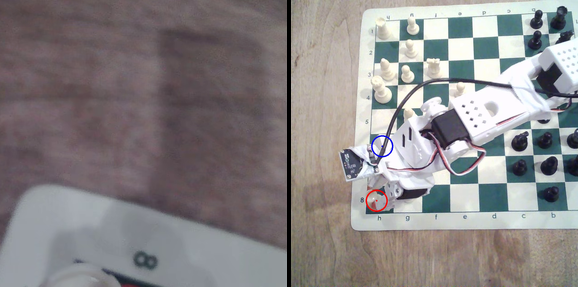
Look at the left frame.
Prompt: What's the depth to the spot at pixel (60, 144)?
1. 84 mm 2. 120 mm 3. 173 mm 4. 58 mm
Response: 3

Prompt: Relative to the camera, is the spot at pixel (257, 89) nearer than the spot at pixel (160, 257)?
1. No 2. Yes
Response: 1

Prompt: I'd like to know the distance between the spot at pixel (257, 89) and the spot at pixel (23, 223).
1. 296 mm 2. 161 mm 3. 88 mm 4. 48 mm
Response: 3

Prompt: How far into the scene is the spot at pixel (159, 92), counting from the camera?
1. 182 mm 2. 18 mm 3. 84 mm 4. 38 mm
Response: 1

Prompt: Is it the case that the spot at pixel (168, 56) lies farther from the camera than the spot at pixel (160, 263)?
1. No 2. Yes
Response: 2

